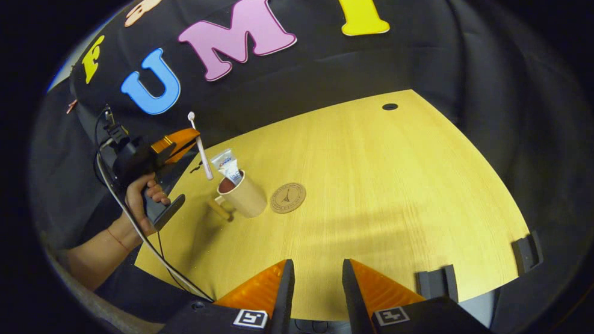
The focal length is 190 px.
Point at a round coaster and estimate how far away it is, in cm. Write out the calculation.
Pixel: (289, 196)
Endpoints: (271, 207), (304, 188)
Size in pixels = √((304 - 271)² + (207 - 188)²) = 38 px
Actual size ≈ 8.8 cm
Depth = focal length × actual size / size in pixels = 190 × 8.8 / 38 = 44.0 cm
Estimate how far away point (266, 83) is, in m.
0.613
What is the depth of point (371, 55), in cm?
50.0
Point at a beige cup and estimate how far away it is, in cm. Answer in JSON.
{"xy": [247, 198], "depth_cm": 39.5}
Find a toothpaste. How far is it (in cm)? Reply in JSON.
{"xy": [225, 162], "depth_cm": 35.9}
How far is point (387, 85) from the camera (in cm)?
59.4
